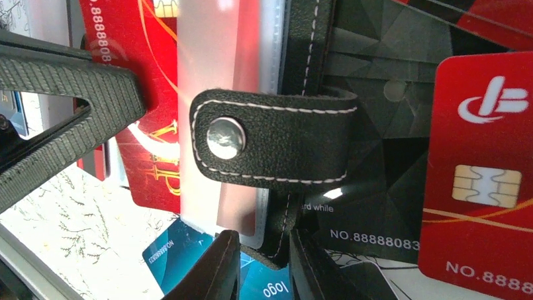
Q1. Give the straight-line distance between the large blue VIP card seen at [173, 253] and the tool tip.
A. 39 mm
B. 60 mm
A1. B. 60 mm

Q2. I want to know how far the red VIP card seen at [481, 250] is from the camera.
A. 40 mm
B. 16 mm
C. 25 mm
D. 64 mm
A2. D. 64 mm

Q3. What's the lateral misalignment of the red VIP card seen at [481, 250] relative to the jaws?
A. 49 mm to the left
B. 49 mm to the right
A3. B. 49 mm to the right

